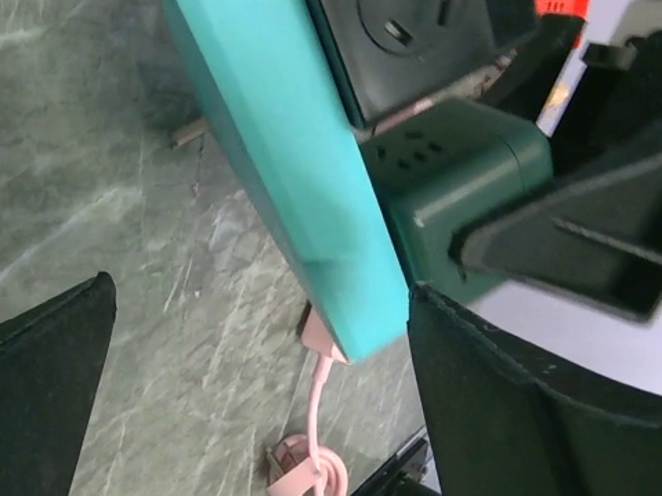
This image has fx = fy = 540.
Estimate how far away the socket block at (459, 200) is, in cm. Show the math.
True size ≈ 5.7 cm
Endpoints: (389, 226), (552, 166)
Size in pixels = √((552 - 389)² + (226 - 166)²) = 174 px
Distance from the camera = focal length × true size / size in pixels = 540 × 5.7 / 174 = 17.7 cm
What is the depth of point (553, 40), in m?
0.232
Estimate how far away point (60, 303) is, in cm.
12.0
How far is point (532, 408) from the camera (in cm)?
7.6
